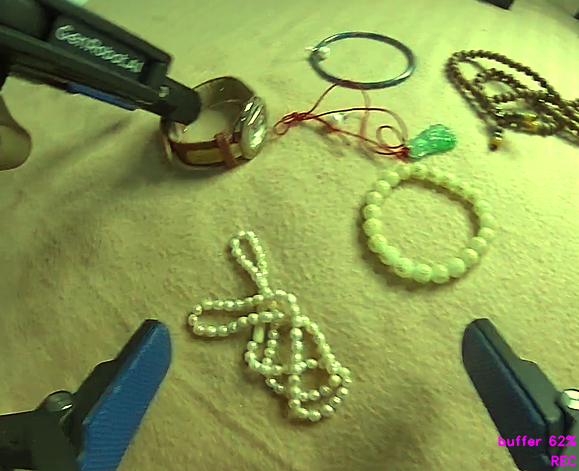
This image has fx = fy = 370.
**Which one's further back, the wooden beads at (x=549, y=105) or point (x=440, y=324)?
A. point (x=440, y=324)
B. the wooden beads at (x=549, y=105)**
B

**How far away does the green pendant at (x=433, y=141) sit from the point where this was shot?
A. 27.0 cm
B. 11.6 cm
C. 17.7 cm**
C

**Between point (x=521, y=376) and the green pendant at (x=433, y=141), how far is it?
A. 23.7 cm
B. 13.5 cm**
B

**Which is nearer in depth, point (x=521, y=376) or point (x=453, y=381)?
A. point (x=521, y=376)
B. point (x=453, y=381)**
A

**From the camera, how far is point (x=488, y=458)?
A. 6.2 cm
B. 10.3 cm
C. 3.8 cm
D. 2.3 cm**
B

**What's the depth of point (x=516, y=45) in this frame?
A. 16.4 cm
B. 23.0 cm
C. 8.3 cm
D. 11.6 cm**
B

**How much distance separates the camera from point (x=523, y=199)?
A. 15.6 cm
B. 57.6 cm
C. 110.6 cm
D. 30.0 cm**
A

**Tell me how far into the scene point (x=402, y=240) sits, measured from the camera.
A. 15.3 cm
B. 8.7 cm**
A

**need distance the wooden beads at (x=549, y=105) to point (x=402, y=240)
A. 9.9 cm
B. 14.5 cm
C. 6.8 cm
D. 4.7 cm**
B

